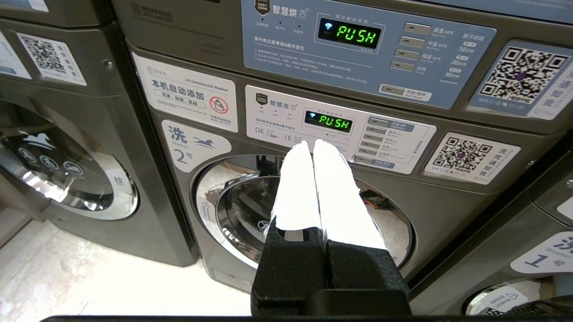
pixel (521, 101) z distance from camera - 13.8 in
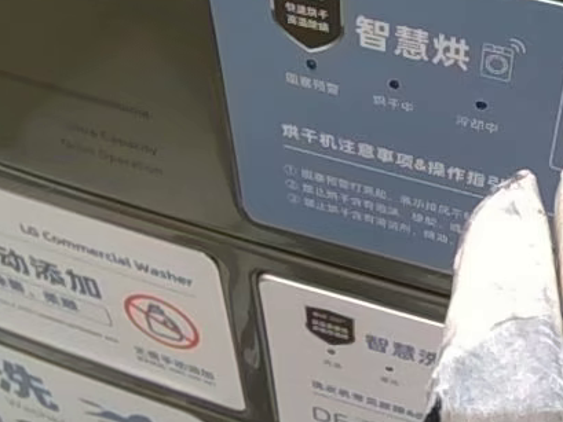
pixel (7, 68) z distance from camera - 11.7 in
